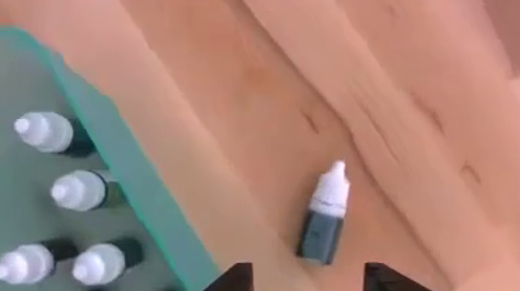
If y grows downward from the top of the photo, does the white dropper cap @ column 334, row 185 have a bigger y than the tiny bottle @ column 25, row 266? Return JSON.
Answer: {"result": "no"}
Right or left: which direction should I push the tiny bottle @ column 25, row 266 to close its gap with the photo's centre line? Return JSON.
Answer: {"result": "right"}
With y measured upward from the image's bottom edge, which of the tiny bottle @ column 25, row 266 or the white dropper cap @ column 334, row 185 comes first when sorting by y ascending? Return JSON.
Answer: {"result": "the tiny bottle"}
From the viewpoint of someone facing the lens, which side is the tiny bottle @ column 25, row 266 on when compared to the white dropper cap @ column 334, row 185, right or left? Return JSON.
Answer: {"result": "right"}
